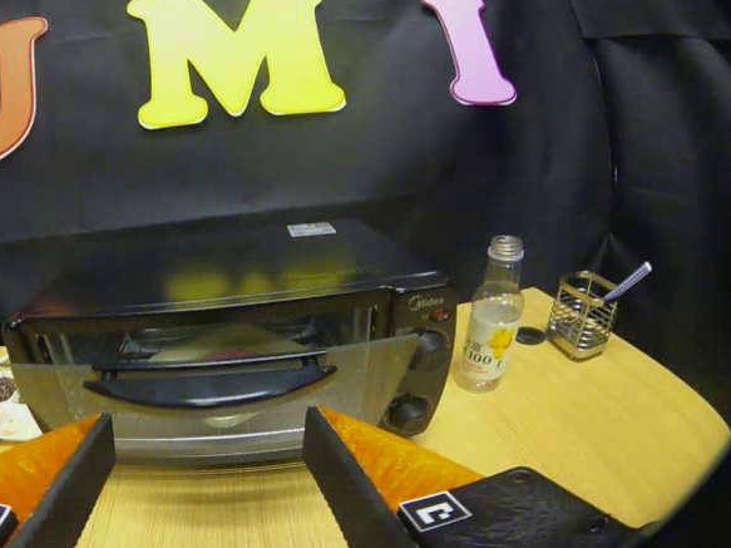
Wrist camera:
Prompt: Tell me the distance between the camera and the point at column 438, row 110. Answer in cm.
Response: approximately 65.3 cm

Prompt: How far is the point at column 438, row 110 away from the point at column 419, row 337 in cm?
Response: approximately 52.5 cm

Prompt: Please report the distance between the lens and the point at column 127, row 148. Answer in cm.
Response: approximately 50.3 cm

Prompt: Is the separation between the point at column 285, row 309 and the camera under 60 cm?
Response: yes

